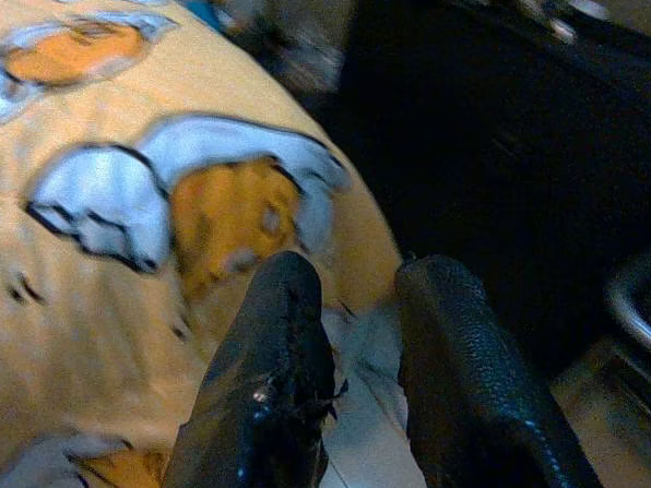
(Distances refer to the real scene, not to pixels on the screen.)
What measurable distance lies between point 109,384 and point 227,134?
0.234 m

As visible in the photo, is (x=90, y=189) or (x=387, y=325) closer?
(x=90, y=189)

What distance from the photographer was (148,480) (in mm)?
449

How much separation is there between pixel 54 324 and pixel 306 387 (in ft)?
1.042

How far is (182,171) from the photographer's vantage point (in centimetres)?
35.3

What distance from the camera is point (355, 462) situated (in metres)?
0.806

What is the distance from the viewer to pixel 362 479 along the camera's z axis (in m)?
0.790

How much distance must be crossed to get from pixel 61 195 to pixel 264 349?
12.45 inches

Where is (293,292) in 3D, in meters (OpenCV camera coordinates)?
(-0.006, 0.008, 0.077)

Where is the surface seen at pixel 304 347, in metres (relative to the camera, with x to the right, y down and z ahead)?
(-0.003, 0.016, 0.070)

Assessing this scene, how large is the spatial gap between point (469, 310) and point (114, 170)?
0.327m

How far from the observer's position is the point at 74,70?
0.379 meters

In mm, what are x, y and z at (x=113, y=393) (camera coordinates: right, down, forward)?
(-183, 129, 384)

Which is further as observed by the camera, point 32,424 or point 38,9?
point 38,9

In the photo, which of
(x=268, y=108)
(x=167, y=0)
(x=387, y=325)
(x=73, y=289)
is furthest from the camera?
(x=387, y=325)

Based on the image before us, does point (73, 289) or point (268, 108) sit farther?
point (268, 108)

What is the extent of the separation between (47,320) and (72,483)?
217 millimetres

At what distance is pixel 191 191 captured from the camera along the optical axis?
1.171 feet

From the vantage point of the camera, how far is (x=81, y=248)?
0.320m

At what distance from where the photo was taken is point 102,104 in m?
0.360

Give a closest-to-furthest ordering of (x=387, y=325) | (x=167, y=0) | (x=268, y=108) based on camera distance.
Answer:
(x=268, y=108) → (x=167, y=0) → (x=387, y=325)

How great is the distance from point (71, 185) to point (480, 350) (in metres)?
0.337

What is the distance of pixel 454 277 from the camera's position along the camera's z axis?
0.267 ft
